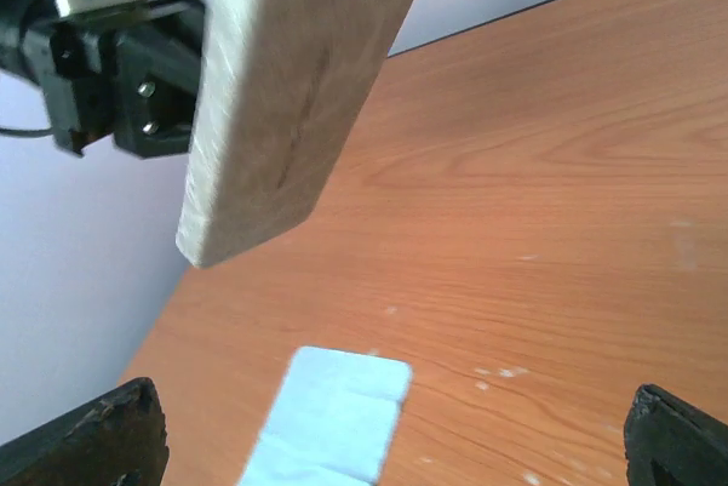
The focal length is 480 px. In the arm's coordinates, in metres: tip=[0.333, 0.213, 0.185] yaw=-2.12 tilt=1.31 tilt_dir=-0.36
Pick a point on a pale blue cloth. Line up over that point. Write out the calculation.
Pale blue cloth: at (313, 468)
Where the gripper would land: below the image
Error right in the image ≈ -0.196 m
Error up in the image ≈ 0.070 m
Image right, in the arm's axes = (cos(yaw), sin(yaw)) = (cos(-2.12), sin(-2.12)) = (-0.522, -0.853)
Image up, in the arm's axes = (-sin(yaw), cos(yaw)) = (0.853, -0.522)
Move = error right × image right + error up × image up = -0.196 × (-0.522, -0.853) + 0.070 × (0.853, -0.522) = (0.162, 0.131) m
Target = tip + move = (0.333, 0.213) + (0.162, 0.131) = (0.495, 0.344) m
Length of the move = √(0.162² + 0.131²) = 0.208 m
Lined up before moving (within 0.02 m)? 0.208 ≥ 0.02, so no
